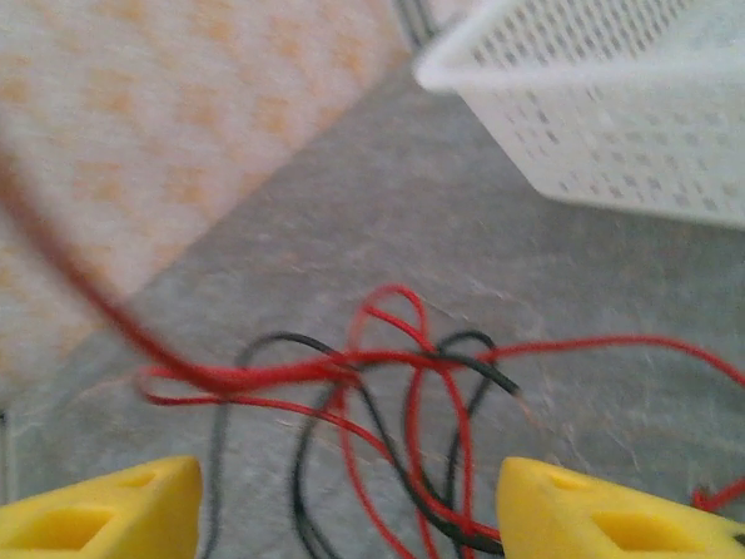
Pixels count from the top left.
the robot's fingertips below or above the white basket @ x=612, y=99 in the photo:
below
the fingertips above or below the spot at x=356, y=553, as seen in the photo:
above
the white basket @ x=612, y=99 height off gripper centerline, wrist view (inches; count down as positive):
-2
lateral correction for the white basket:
right
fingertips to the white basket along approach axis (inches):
5
